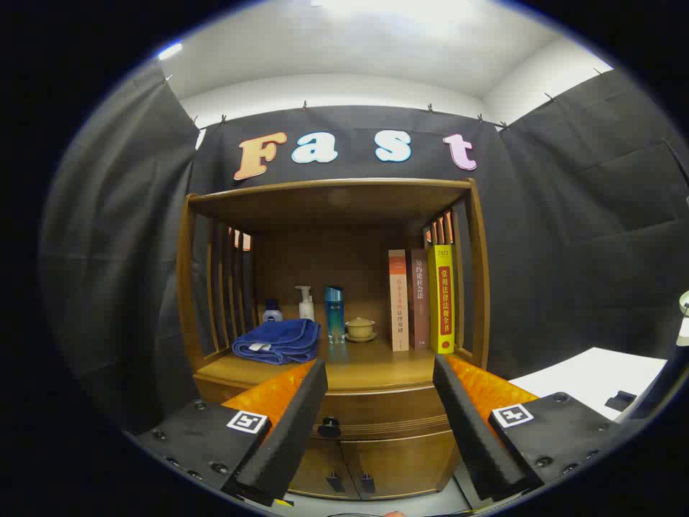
(1) For my depth test, please say which of point x=364, y=335 and point x=341, y=398 is the farther object.
Solution: point x=364, y=335
(2) For my depth test, please say which of point x=190, y=187 and point x=250, y=197 is the farther object.
Solution: point x=190, y=187
(3) For my depth test, please say which of point x=306, y=240 and point x=374, y=357 is the farther object.
Solution: point x=306, y=240
